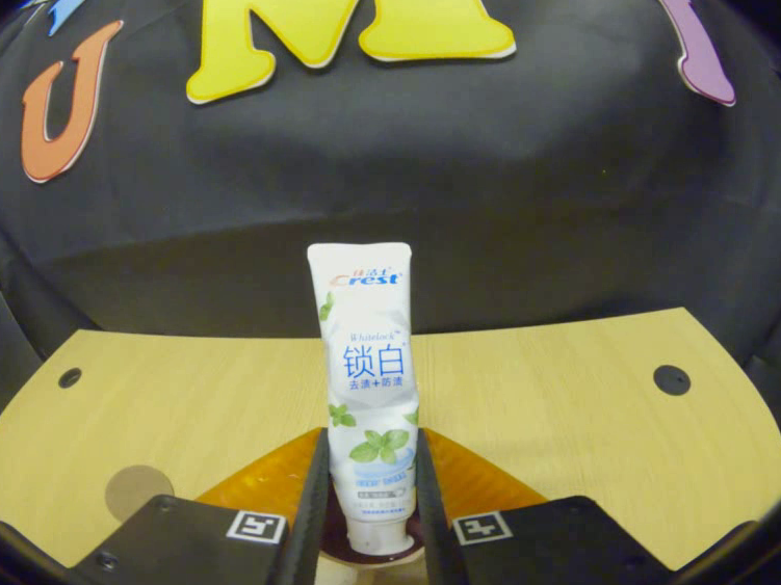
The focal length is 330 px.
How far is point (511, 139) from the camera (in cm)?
27.1
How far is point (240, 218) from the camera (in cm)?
34.9
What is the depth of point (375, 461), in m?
0.11
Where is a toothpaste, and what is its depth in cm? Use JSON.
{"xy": [369, 376], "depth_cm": 11.8}
